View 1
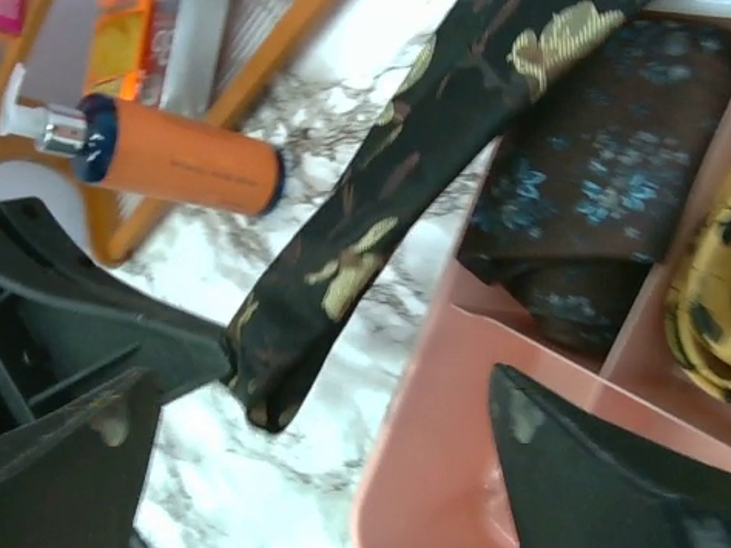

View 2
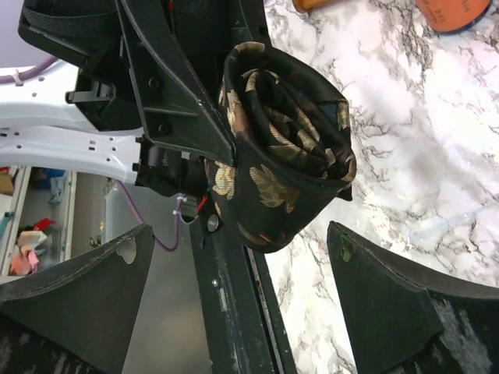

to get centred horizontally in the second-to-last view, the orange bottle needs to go right.
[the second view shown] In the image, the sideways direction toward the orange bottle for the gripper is right.
